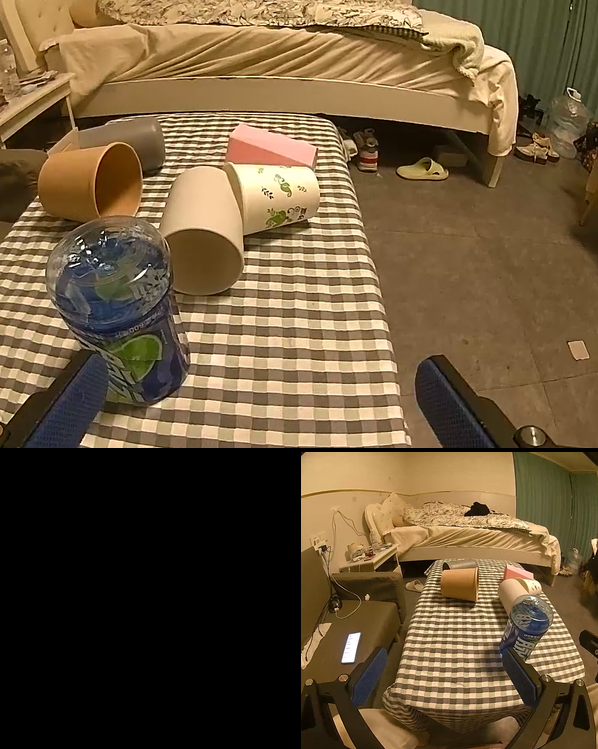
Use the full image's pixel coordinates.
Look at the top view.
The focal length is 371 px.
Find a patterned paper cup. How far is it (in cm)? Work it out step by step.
Location: (277, 198)
Edges: (268, 164), (284, 225)
Span in the image = √((284 - 268)² + (225 - 164)²) = 63 px
True span ≈ 5.8 cm
Distance from the camera = focal length · true span / span in the image = 371 · 5.8 / 63 = 34.2 cm
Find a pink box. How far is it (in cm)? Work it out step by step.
Location: (269, 148)
Edges: (228, 141), (316, 159)
Span in the image = √((316 - 228)² + (159 - 141)²) = 90 px
True span ≈ 9.6 cm
Distance from the camera = focal length · true span / span in the image = 371 · 9.6 / 90 = 39.6 cm
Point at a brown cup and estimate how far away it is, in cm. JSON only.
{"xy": [77, 187], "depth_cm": 31.1}
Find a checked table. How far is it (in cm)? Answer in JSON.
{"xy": [294, 356], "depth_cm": 25.4}
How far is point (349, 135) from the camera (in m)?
1.504
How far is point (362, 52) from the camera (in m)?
1.155
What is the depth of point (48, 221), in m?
0.373
